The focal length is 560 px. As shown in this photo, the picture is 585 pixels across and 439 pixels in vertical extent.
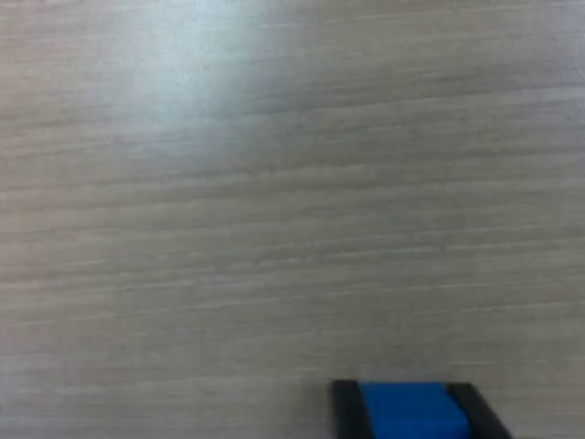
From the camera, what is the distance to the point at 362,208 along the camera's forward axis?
162 millimetres

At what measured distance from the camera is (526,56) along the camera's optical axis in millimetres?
156

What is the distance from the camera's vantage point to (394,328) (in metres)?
0.164

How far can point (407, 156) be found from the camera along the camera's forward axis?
16.0 cm

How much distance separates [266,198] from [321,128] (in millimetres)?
26

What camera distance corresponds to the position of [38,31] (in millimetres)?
166

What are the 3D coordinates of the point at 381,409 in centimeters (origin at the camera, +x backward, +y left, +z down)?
(-14.8, -2.4, 5.0)

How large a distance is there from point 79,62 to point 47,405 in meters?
0.105

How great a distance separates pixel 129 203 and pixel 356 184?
0.068 m

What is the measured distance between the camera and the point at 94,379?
0.565ft

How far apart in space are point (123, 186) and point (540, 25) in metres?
0.127

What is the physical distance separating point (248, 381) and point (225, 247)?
41mm

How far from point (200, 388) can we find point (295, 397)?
0.029 metres

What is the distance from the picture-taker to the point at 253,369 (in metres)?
0.168

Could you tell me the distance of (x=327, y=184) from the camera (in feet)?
0.534

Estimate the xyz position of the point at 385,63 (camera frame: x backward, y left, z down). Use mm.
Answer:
(-159, -27, -45)

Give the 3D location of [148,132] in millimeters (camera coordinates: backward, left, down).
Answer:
(-166, 42, -26)

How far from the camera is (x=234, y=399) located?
16.9cm
